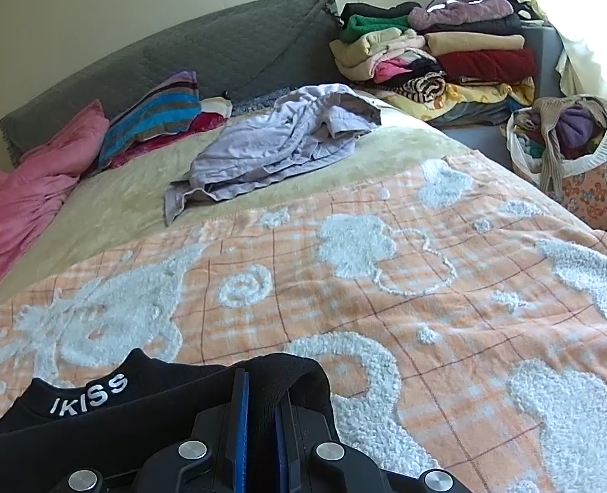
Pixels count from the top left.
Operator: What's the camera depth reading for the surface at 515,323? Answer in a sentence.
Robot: It's about 0.250 metres away.
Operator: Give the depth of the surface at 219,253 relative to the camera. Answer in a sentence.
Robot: That's 0.452 metres.
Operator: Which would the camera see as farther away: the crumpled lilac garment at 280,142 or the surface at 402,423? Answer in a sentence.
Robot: The farther one is the crumpled lilac garment at 280,142.
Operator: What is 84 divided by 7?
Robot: 12
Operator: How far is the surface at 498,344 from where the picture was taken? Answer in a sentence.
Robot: That's 0.238 metres.
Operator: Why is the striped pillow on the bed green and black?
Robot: The striped pillow is mainly blue and brown, not green and black.
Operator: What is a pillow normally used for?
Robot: A pillow is normally used to support the head while resting or sleeping.
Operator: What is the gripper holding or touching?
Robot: A black piece of fabric with white lettering
